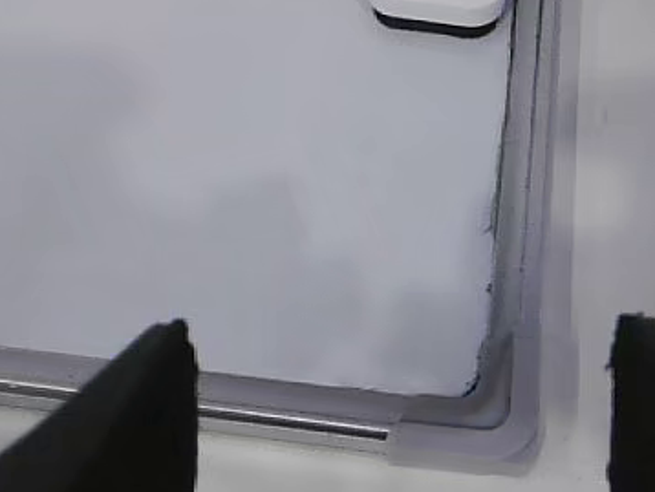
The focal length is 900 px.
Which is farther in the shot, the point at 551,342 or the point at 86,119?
the point at 86,119

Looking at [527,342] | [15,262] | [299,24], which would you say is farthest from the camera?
[299,24]

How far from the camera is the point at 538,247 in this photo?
0.323 metres

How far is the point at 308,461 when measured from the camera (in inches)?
11.91

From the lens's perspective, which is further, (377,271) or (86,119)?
(86,119)

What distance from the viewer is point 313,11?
39.1 cm

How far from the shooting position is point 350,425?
0.967 feet

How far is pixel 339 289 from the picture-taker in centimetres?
32.6

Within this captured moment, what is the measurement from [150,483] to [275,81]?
0.287m

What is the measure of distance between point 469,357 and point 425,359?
1.5cm

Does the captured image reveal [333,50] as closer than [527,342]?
No

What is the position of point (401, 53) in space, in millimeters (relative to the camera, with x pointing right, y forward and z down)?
(31, 374, -81)

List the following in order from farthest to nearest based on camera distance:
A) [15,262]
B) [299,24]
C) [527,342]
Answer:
[299,24]
[15,262]
[527,342]

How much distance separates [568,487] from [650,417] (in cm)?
20.1

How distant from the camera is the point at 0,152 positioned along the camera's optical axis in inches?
14.50

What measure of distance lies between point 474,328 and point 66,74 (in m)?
0.203

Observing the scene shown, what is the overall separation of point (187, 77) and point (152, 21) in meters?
0.037

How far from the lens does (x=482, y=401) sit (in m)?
0.294

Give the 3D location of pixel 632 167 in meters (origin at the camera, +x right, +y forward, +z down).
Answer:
(0.120, 0.344, -0.031)

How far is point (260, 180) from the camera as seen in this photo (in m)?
0.352

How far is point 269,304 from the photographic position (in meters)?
0.326

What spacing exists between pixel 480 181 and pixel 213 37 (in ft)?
0.445

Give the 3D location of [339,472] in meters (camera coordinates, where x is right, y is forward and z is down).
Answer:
(0.004, 0.300, 0.074)
